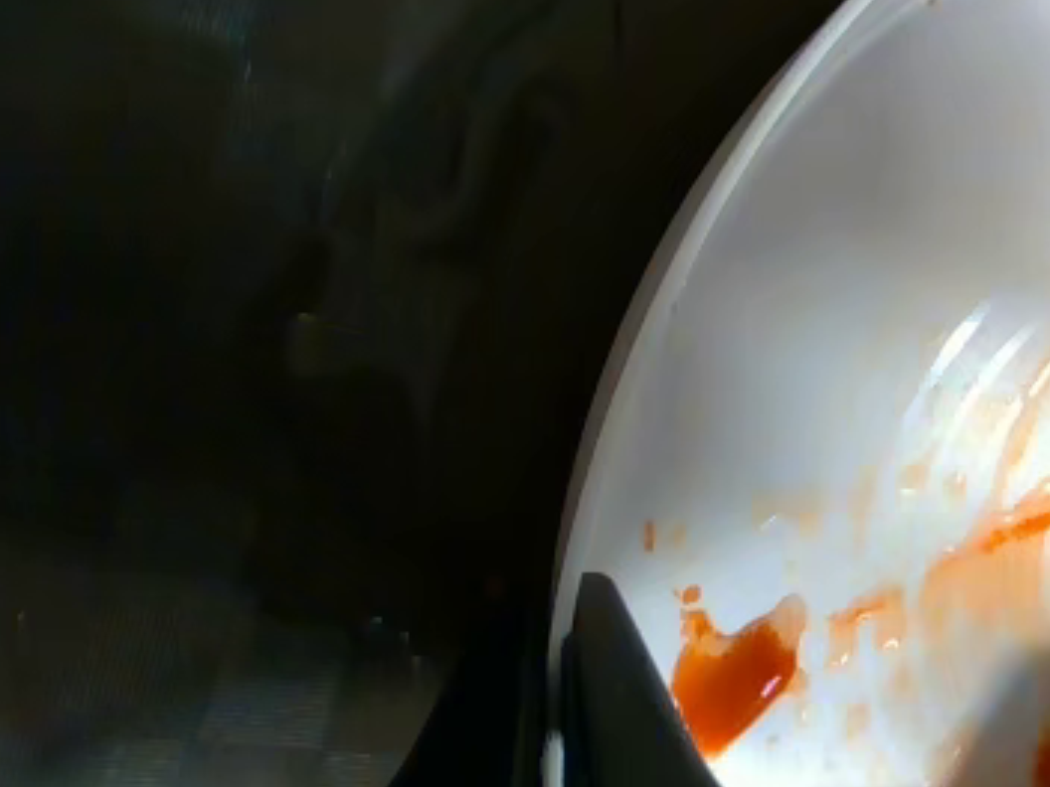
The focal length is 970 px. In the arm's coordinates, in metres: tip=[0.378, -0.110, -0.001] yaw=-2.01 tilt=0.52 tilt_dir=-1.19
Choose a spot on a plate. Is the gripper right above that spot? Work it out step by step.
Plate: at (1009, 257)
Where the gripper would land: (529, 602)
Offset right in the image ≈ 0.059 m
Offset up in the image ≈ 0.035 m
Image right, in the arm's axes = (cos(yaw), sin(yaw)) = (cos(-2.01), sin(-2.01)) = (-0.425, -0.905)
Image up, in the arm's axes = (-sin(yaw), cos(yaw)) = (0.905, -0.425)
Move = offset right × image right + offset up × image up = 0.059 × (-0.425, -0.905) + 0.035 × (0.905, -0.425) = (0.007, -0.068) m
Target = tip + move = (0.378, -0.110) + (0.007, -0.068) = (0.385, -0.178) m
Distance to move = √(0.007² + (-0.068)²) = 0.068 m
Lined up (within 0.02 m)? 0.068 ≥ 0.02, so no
